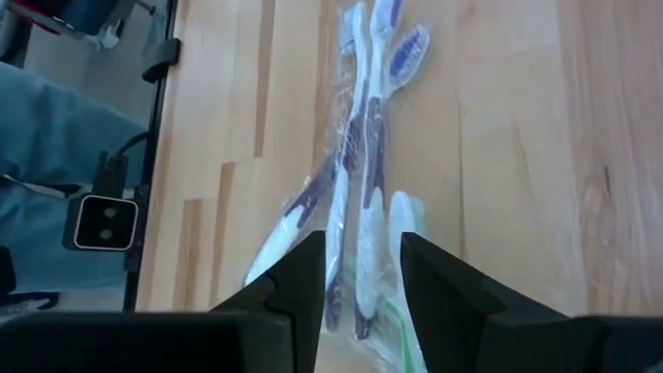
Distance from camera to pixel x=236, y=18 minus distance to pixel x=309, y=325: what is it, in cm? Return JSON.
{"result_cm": 20.7}
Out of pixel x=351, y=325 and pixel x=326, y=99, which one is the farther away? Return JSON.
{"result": "pixel x=326, y=99"}
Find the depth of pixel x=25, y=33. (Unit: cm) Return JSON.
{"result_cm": 229.9}
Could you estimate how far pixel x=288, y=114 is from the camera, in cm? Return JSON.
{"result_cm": 22.9}
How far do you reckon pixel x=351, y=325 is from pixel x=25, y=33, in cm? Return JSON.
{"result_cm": 320.9}
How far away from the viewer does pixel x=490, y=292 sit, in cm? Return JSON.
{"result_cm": 6.5}
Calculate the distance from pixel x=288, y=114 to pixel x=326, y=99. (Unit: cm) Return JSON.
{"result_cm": 3.1}
